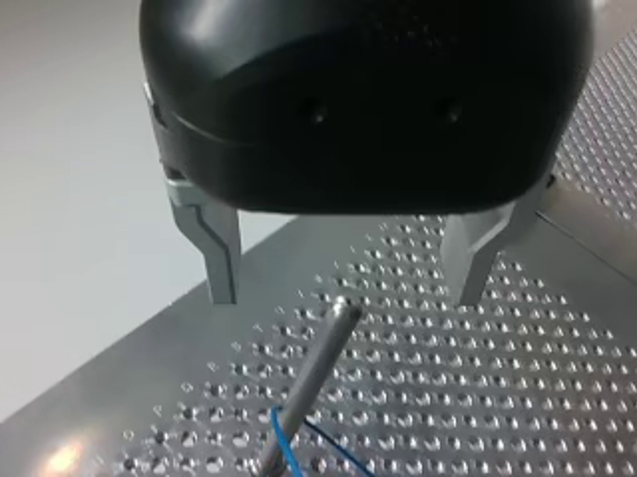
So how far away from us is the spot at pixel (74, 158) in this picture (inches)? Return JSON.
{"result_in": 17.5}
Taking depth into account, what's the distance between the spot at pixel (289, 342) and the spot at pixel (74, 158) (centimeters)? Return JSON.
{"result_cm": 21.6}
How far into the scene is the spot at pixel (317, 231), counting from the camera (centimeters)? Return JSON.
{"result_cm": 44.1}
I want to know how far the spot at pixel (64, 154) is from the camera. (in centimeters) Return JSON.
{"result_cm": 44.4}
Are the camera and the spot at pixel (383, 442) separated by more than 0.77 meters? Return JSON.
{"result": false}
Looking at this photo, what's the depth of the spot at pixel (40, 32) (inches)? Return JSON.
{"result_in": 21.2}
